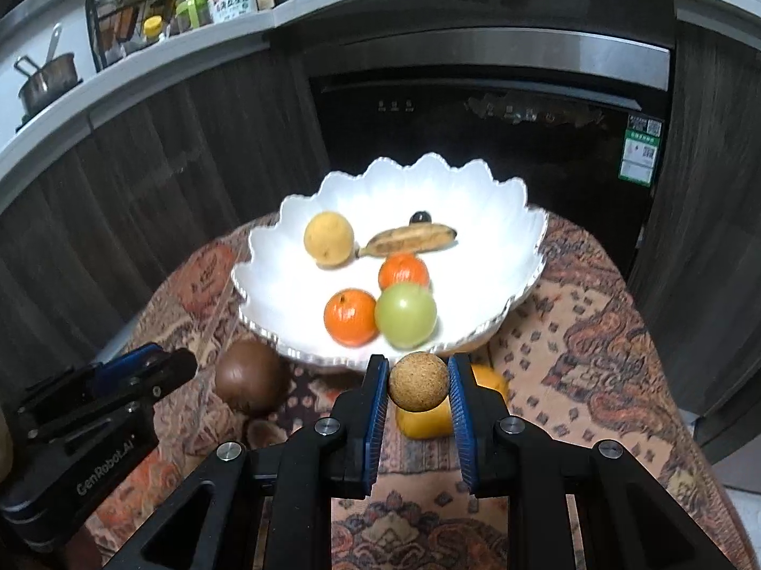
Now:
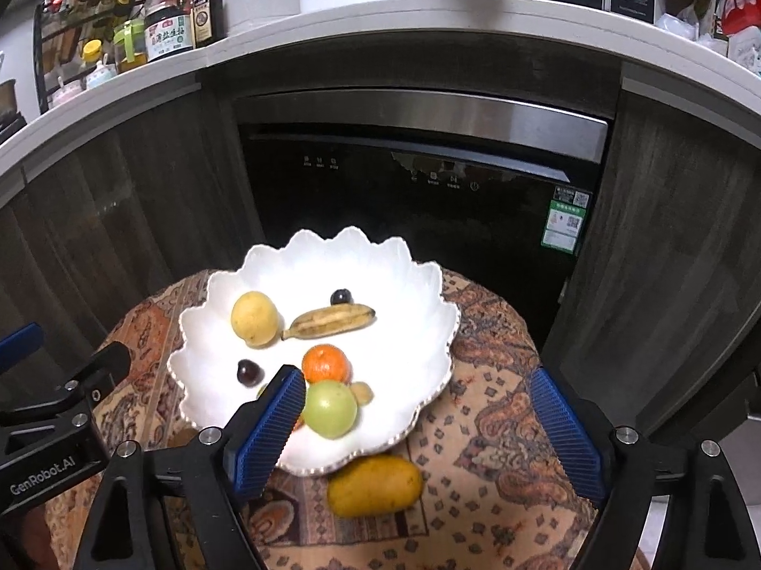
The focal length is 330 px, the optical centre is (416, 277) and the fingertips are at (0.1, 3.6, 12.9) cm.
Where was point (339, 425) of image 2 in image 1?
[417, 330]
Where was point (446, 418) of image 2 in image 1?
[533, 334]
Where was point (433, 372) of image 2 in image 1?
[520, 273]
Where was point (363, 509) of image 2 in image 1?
[436, 429]
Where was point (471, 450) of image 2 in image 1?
[560, 368]
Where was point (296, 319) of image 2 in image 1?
[374, 237]
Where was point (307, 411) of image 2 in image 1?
[382, 315]
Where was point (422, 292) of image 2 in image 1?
[506, 208]
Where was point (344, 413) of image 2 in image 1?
[424, 316]
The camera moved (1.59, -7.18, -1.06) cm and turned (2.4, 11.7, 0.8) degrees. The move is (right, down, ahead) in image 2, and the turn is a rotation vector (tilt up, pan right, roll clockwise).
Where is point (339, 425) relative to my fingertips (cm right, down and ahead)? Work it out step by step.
In image 1: (417, 330)
Lens distortion: too large to triangulate
Depth by eye ~ 24.2 cm
Right of the camera ~ -6.3 cm
Down from the camera ~ 12.0 cm
Offset = (right, down, depth) - fingertips = (-6.3, 12.0, 24.2) - (0.1, 3.6, 12.9) = (-6.4, 8.4, 11.3) cm
Would closing now pinch that exact spot? no
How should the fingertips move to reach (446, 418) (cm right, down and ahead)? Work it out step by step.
In image 1: (533, 334)
Lens distortion: too large to triangulate
Depth by eye ~ 28.4 cm
Right of the camera ~ 2.7 cm
Down from the camera ~ 13.0 cm
Offset = (right, down, depth) - fingertips = (2.7, 13.0, 28.4) - (0.1, 3.6, 12.9) = (2.6, 9.4, 15.5) cm
Would closing now pinch that exact spot? no
